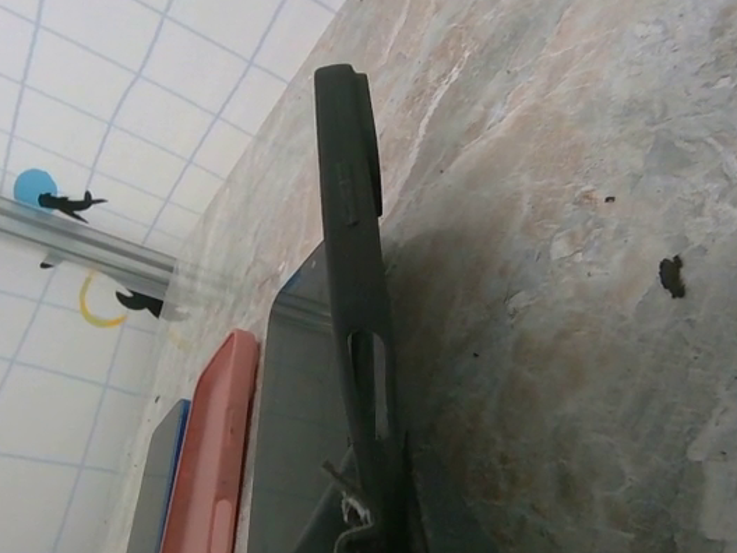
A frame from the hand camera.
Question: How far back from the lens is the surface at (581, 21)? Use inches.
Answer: 5.7

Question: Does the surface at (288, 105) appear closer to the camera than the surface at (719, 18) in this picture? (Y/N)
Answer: N

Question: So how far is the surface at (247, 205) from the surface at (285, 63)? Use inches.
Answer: 5.1

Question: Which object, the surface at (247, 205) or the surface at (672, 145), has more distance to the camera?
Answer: surface at (247, 205)

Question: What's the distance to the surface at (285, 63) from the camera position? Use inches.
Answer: 17.7

